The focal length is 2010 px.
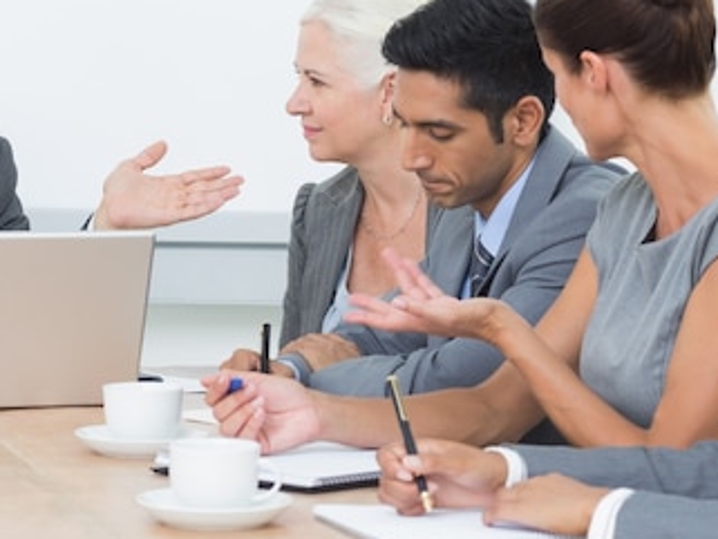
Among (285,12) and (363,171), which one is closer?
(363,171)

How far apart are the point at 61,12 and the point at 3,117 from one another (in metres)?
0.28

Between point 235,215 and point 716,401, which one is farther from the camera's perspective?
point 235,215

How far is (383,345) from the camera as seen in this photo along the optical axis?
133 inches

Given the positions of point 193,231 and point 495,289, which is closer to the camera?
point 495,289

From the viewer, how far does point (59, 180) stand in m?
4.68

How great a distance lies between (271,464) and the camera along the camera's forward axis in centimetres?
238

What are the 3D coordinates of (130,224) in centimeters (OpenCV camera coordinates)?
(-38, -7, 336)

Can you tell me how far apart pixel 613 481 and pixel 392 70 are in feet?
5.26

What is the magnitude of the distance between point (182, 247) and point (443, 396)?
6.99 ft

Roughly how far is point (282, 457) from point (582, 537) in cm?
62

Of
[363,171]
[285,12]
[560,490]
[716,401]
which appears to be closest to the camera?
[560,490]

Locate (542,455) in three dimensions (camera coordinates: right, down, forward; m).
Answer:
(0.19, 0.19, 2.12)

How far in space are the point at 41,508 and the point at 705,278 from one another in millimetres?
827

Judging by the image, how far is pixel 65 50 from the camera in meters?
4.67

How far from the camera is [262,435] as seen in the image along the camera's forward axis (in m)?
2.46

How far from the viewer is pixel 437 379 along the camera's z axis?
9.73ft

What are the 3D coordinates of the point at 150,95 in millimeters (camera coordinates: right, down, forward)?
(-488, -409, 4695)

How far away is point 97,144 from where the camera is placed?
15.4 ft

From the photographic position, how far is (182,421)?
2745 mm

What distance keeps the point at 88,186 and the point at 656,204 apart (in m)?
2.30

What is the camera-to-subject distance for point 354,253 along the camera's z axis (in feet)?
12.1

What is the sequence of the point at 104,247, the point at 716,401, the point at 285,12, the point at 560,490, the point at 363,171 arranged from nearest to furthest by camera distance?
the point at 560,490, the point at 716,401, the point at 104,247, the point at 363,171, the point at 285,12
